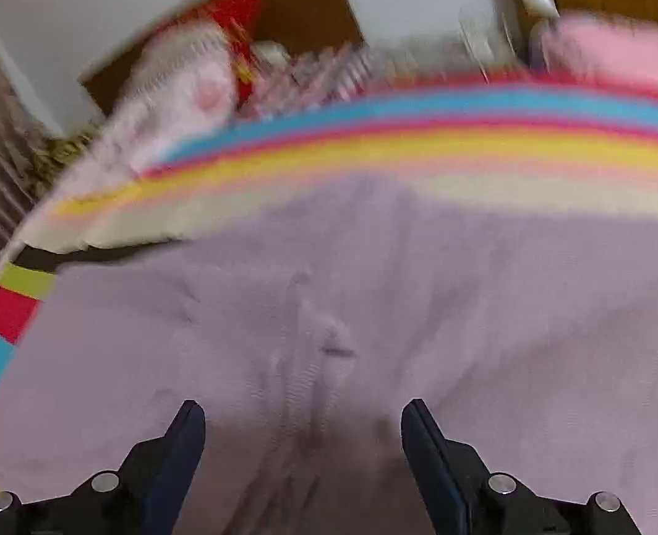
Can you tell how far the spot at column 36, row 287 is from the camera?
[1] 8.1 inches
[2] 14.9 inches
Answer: 2
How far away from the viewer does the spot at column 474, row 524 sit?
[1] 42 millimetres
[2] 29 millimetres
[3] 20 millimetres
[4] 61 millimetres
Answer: 4
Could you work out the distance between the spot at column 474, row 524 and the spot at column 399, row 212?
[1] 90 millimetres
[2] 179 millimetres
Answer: 2
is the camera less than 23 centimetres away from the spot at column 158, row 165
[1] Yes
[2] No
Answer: 2
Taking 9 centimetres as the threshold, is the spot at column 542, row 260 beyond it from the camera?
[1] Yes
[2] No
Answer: 1
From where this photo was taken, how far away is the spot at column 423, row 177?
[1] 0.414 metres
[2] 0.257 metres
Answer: 2
